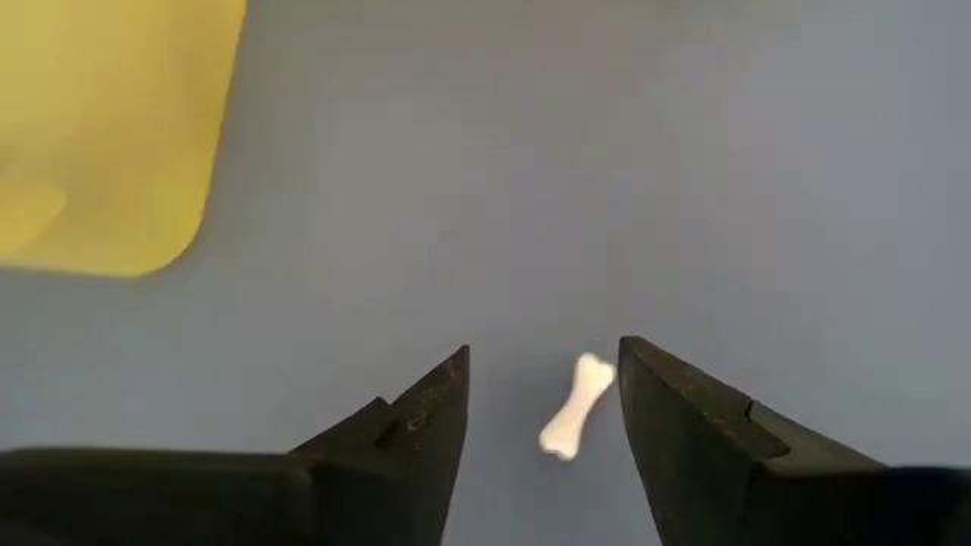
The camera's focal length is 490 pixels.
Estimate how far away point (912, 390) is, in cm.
11.7
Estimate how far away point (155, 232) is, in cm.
12.4
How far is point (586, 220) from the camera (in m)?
0.130
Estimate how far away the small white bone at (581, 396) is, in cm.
11.9
